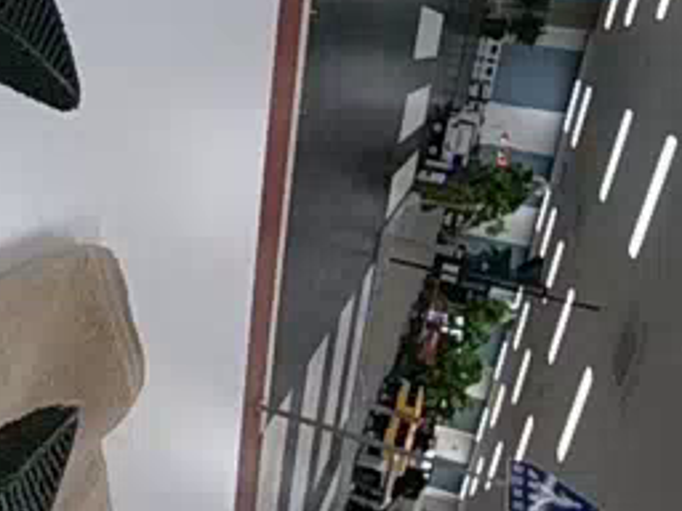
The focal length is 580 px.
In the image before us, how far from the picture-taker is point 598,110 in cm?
1063.9

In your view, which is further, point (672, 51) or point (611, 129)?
point (611, 129)

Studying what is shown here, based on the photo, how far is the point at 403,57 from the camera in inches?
232.62

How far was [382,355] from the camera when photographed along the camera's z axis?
917.8cm

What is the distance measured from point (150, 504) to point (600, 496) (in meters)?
5.753

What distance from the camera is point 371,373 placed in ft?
27.973

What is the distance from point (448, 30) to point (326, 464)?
6243mm

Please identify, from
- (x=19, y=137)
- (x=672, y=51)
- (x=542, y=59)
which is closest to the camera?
(x=19, y=137)

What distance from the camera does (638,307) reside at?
5660 mm

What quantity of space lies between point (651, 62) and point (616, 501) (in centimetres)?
547.8

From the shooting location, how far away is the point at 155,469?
0.540 meters

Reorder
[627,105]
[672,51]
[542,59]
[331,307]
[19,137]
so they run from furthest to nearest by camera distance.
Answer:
1. [542,59]
2. [627,105]
3. [672,51]
4. [331,307]
5. [19,137]

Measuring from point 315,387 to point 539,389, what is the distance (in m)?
5.503

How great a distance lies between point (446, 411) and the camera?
34.341 ft

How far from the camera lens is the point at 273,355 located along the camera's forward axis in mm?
3917

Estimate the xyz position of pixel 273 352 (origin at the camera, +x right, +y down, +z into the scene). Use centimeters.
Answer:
(-46.5, 65.9, 389.5)

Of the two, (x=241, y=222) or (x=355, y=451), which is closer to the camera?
(x=241, y=222)

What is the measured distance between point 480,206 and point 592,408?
3.698 m

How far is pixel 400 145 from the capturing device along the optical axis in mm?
7003

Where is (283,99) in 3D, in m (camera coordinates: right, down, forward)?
(-0.309, -0.832, 3.068)

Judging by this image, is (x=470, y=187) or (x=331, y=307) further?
(x=470, y=187)

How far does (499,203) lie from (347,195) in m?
4.924

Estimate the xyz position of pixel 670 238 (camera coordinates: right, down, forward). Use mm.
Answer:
(2904, -153, 5245)
